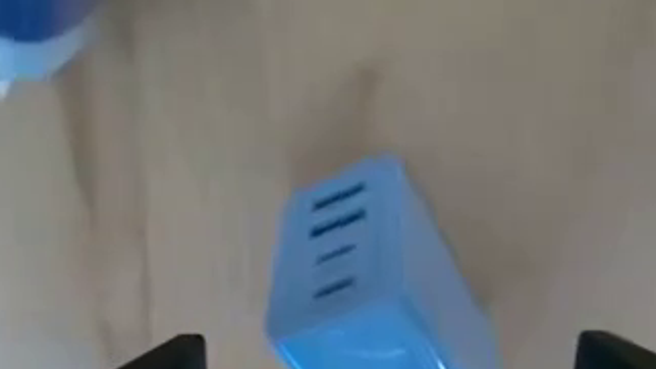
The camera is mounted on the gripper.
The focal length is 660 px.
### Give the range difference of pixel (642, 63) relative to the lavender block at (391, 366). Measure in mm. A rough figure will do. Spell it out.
twenty-one millimetres

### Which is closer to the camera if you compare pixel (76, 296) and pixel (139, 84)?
pixel (139, 84)

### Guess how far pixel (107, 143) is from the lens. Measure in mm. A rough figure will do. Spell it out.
one hundred forty-one millimetres

